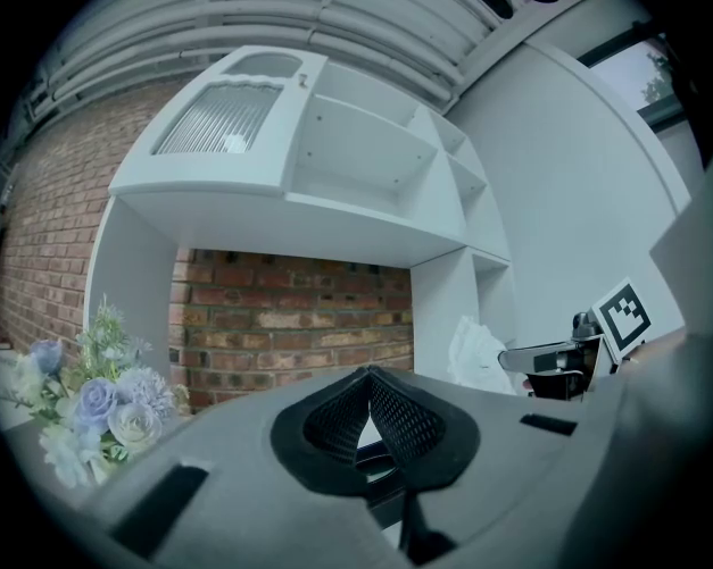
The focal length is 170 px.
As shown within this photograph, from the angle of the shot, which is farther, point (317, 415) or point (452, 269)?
point (452, 269)

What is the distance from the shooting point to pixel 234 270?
16.78 inches

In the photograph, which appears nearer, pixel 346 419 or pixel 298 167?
pixel 346 419

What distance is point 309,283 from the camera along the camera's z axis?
50.3cm

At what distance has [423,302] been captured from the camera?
496 millimetres

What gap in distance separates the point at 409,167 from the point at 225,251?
0.627 meters

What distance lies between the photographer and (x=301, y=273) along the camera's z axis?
49.9 centimetres

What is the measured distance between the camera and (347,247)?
387 mm

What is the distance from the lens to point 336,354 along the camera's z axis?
19.62 inches

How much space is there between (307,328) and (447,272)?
417 mm

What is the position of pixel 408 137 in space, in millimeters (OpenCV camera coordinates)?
(143, -408, 377)

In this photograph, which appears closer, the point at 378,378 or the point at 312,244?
the point at 378,378

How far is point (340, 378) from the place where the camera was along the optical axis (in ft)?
0.304

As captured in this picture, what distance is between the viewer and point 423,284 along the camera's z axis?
19.64 inches

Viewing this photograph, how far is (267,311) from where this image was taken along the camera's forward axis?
0.446 meters

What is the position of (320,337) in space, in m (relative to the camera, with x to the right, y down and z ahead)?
(-0.107, 0.158, 0.490)

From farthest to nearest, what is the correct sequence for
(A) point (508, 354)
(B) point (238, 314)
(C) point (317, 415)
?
(B) point (238, 314) → (A) point (508, 354) → (C) point (317, 415)

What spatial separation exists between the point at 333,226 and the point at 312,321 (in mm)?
303

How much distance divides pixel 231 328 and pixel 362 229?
16.69 inches

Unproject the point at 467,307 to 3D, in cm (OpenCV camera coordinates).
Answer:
(25.9, 5.4, 35.7)

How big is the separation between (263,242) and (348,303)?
1.004 ft

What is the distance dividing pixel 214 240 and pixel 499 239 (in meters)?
0.839

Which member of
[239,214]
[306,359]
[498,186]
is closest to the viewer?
[239,214]
